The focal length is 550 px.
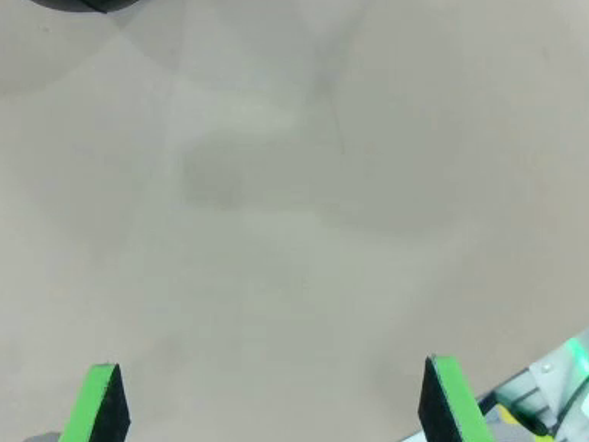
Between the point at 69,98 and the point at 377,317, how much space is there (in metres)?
0.19

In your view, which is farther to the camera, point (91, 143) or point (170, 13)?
point (91, 143)

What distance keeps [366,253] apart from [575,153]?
11.9cm

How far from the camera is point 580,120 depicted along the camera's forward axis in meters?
0.25

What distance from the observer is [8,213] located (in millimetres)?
268

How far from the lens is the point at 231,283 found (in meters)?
0.28

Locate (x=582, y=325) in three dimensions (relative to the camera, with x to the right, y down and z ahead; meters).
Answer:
(0.168, 0.061, 0.290)

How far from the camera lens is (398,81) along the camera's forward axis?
0.795 ft

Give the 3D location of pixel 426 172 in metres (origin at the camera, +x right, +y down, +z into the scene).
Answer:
(0.063, -0.023, 0.258)

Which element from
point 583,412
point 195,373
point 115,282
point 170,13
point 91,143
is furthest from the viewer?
point 583,412

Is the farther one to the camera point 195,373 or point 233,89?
point 195,373

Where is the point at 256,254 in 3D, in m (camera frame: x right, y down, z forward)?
(-0.019, 0.017, 0.275)

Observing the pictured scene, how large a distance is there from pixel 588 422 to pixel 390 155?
1.249 ft

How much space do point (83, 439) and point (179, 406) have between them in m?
0.22

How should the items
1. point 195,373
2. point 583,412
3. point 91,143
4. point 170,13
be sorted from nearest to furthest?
point 170,13 → point 91,143 → point 195,373 → point 583,412

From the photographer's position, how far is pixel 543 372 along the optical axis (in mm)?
452

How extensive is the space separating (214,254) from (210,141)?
0.06 m

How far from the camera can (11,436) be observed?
1.081 ft

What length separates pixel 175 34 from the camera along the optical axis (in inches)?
9.25

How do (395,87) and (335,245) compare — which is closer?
(395,87)

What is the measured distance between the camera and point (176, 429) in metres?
0.32

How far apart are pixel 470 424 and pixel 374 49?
0.18 meters

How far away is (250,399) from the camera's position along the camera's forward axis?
0.31m
